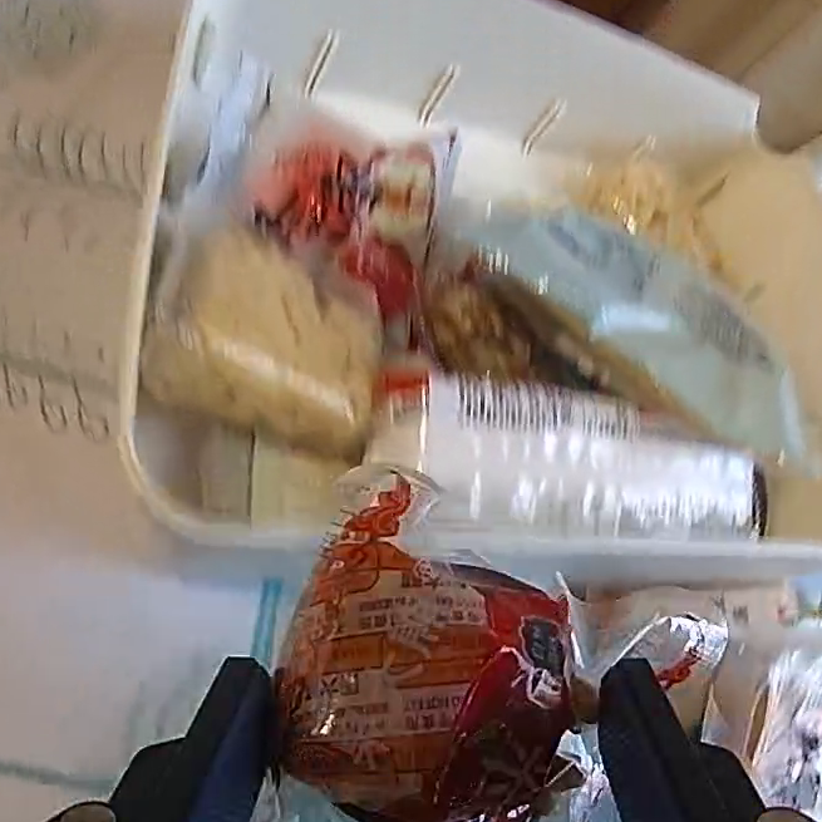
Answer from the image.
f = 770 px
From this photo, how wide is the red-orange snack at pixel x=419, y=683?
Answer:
approx. 1.8 inches
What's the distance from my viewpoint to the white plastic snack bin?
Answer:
approx. 12.1 inches
